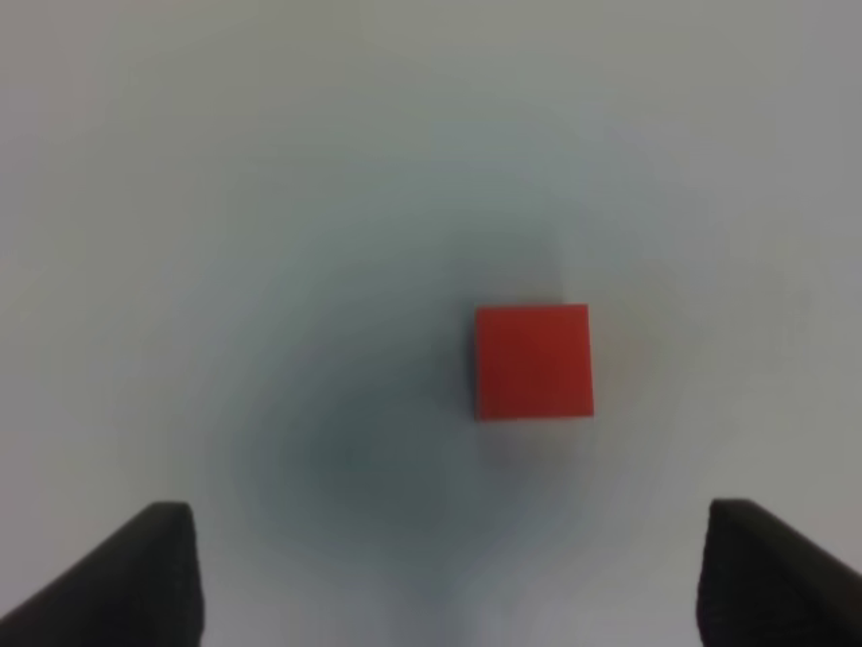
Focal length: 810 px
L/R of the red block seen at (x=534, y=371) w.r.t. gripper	right
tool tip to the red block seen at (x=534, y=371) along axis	15.9 cm
